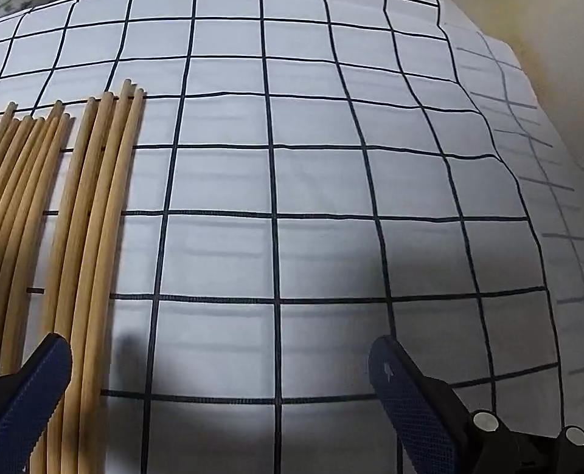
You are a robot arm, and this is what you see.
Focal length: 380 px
nearer to lens (the checked cloth at (309, 194) / the surface at (117, 426)):
The surface at (117, 426)
the checked cloth at (309, 194) to the surface at (117, 426) dist:
13 cm
nearer to lens (the surface at (359, 372) / the surface at (455, 228)):
The surface at (359, 372)
more remote of the surface at (37, 383) and the surface at (334, 311):
The surface at (334, 311)
the surface at (238, 146) distance to camera:
18 cm
lens-to-surface at (192, 303) distance:
14 cm
3D dist the surface at (238, 146) to the surface at (334, 311):
9 cm
